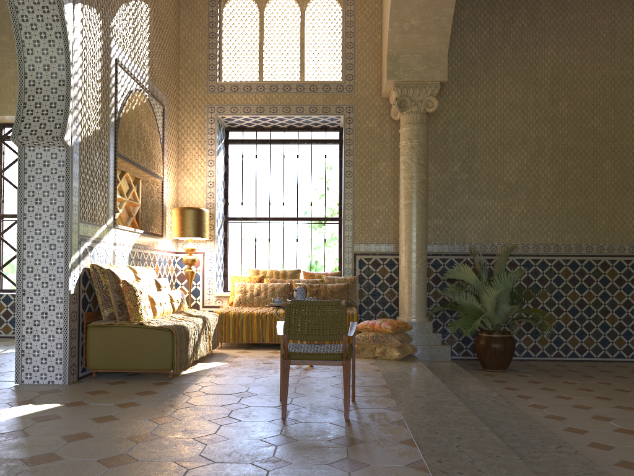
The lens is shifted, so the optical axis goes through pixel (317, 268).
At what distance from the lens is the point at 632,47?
11903 mm

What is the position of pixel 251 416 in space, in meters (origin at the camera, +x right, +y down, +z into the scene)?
(-0.67, 1.52, 5.64)

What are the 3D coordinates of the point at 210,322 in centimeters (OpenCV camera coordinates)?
(-185, 93, 949)

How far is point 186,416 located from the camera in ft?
18.5

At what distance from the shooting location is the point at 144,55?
997 centimetres

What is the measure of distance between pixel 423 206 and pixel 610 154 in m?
4.44

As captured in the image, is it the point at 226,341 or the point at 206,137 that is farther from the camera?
the point at 206,137

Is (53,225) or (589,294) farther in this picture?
(589,294)

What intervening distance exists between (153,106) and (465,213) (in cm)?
681

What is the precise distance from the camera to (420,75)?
1092 cm

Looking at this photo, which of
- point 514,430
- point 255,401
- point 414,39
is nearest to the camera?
point 514,430

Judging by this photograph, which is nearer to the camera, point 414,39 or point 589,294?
point 414,39

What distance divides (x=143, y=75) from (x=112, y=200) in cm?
277

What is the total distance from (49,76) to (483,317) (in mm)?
7801

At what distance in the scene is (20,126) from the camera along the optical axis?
7.06 m

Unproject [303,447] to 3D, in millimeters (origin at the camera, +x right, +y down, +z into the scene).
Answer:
(-113, 1511, 4646)

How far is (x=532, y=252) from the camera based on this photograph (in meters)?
11.9

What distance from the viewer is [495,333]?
10.4m

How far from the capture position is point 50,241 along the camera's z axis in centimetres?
715

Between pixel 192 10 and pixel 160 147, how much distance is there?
11.8ft

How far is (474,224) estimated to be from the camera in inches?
470

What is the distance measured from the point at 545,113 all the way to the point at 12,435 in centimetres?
1152

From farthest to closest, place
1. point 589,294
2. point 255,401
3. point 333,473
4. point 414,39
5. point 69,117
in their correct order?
point 589,294 > point 414,39 > point 69,117 > point 255,401 > point 333,473
